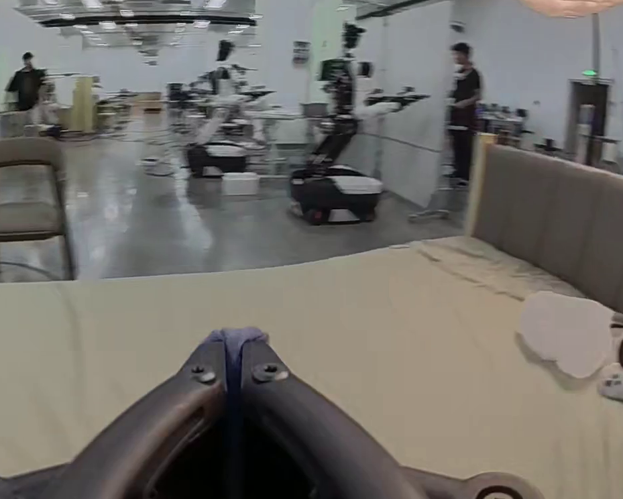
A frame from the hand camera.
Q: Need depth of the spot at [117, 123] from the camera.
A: Maybe 619.9 cm.
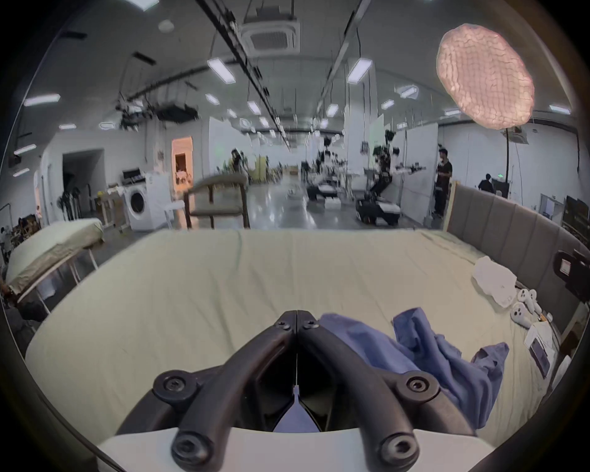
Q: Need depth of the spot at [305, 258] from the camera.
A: Maybe 64.3 cm.
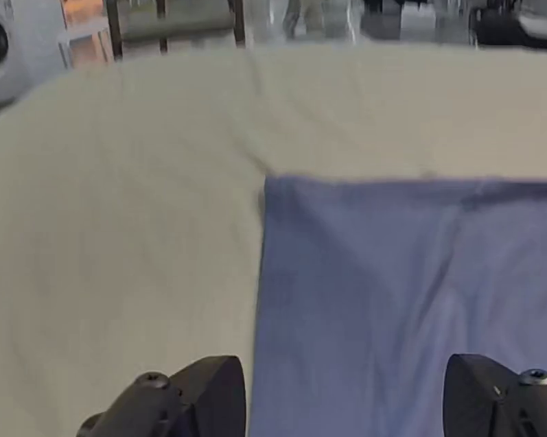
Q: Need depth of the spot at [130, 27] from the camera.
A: Maybe 156.2 cm.
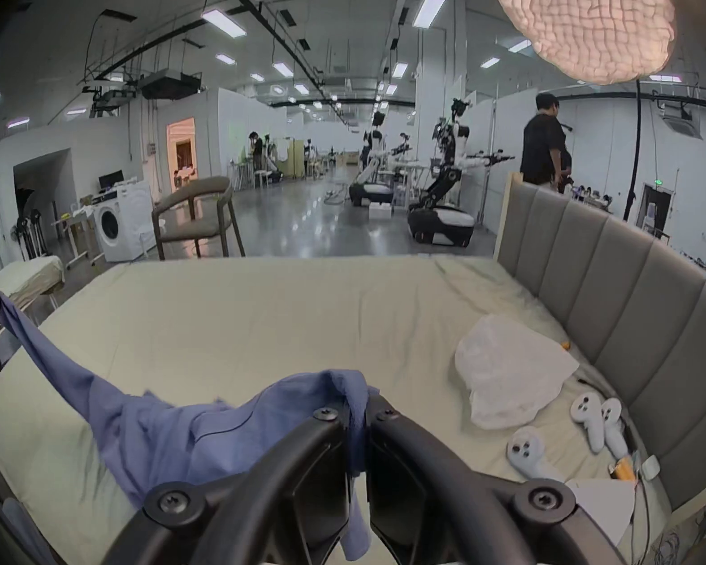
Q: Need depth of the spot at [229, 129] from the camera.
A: Maybe 590.3 cm.
